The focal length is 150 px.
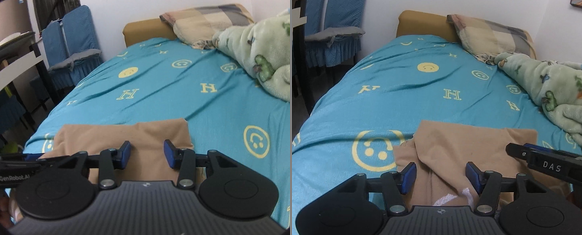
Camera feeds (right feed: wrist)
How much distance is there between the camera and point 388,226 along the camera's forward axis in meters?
0.04

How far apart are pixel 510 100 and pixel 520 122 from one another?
4.76 inches

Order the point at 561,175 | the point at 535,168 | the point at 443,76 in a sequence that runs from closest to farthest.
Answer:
the point at 561,175 → the point at 535,168 → the point at 443,76

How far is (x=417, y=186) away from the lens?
142 mm

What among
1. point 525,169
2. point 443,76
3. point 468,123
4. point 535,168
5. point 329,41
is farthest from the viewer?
point 329,41

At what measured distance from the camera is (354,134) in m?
0.19

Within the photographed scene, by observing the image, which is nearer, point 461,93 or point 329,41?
point 461,93

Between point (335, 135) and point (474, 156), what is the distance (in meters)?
0.19

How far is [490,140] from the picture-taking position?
7.25 inches

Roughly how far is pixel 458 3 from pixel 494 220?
46.57 inches

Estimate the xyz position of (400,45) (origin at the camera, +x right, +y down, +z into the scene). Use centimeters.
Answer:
(-15.8, -31.5, 57.4)

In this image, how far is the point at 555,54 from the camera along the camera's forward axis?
0.77 metres

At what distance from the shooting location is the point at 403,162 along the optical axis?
16.7 centimetres

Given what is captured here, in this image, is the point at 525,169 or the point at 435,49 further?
the point at 435,49

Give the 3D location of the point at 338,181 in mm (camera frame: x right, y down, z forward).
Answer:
(-118, 72, 133)

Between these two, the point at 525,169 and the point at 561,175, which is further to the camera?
the point at 525,169

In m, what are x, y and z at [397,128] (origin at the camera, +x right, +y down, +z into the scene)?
(-0.059, 0.016, 0.215)

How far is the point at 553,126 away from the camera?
396 millimetres

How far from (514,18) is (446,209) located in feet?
4.37

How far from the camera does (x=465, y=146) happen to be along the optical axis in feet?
0.55

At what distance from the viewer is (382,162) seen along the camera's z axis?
17.3 cm

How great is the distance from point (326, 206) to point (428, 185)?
4.27 inches

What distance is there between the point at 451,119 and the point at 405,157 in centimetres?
11.8
